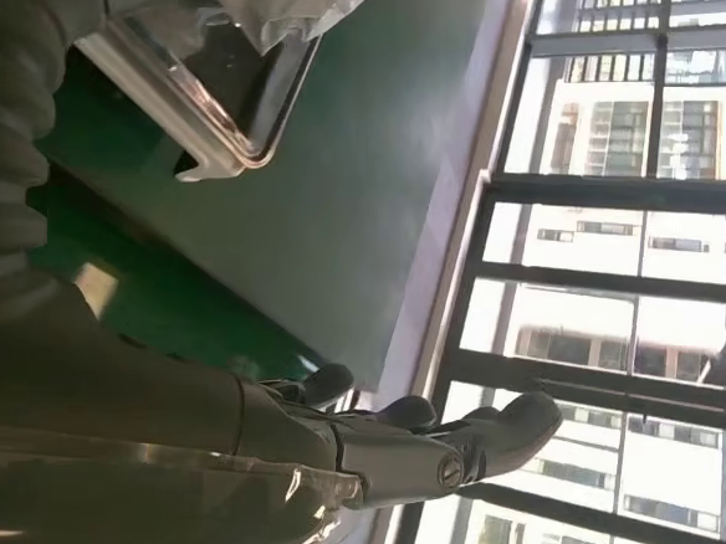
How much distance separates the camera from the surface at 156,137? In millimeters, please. 310
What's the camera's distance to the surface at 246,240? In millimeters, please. 387
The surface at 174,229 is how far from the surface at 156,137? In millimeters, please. 54
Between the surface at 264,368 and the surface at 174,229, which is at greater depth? surface at 264,368
